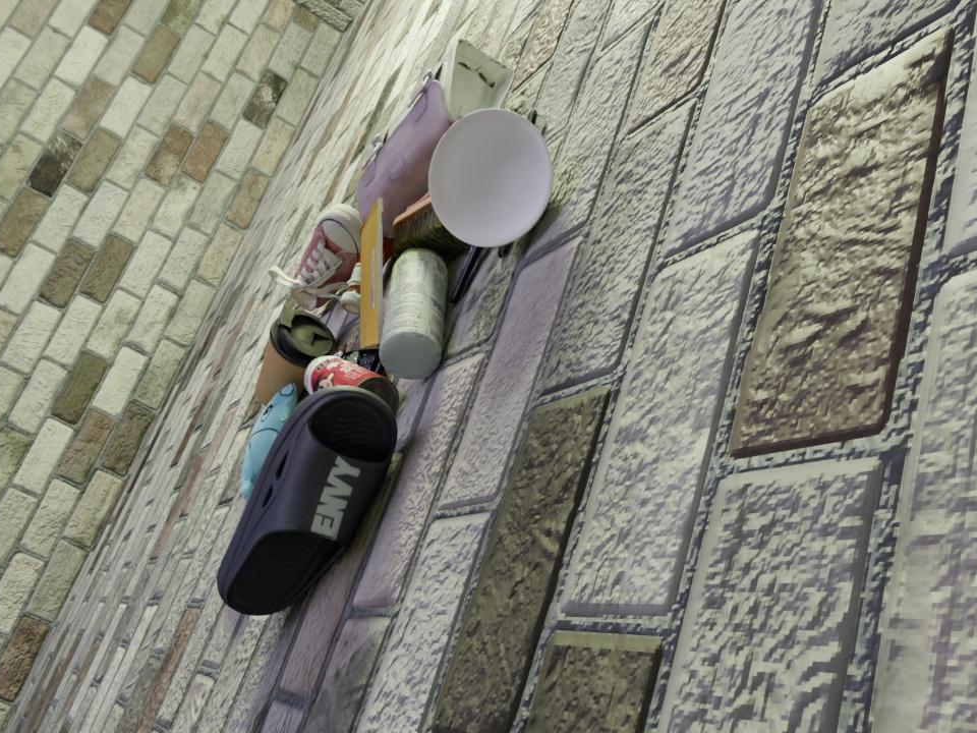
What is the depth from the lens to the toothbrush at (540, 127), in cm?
89.0
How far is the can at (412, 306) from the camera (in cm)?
91.3
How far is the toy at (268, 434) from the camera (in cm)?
124.4
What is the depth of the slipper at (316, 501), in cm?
83.5
